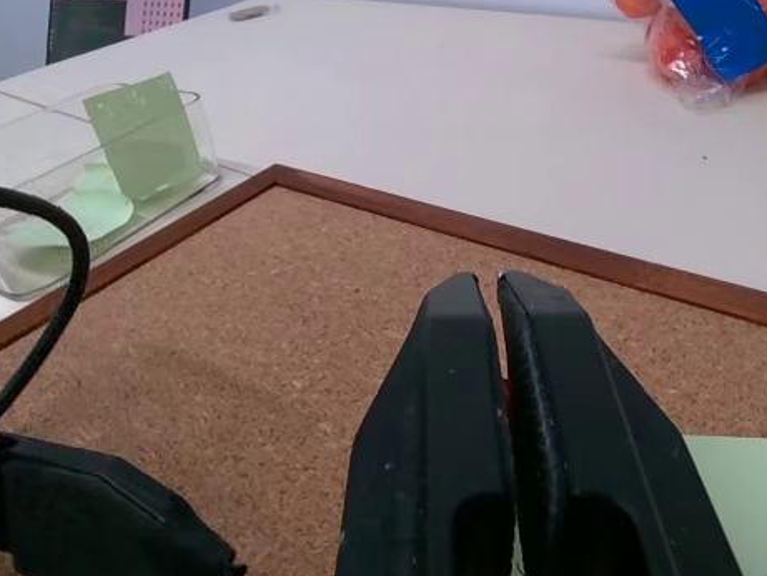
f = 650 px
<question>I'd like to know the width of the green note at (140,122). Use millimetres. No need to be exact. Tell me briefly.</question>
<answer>The width across the green note at (140,122) works out to 49 mm.</answer>
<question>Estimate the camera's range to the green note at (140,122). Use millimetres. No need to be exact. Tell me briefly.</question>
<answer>From the lens, the green note at (140,122) is about 352 mm away.</answer>
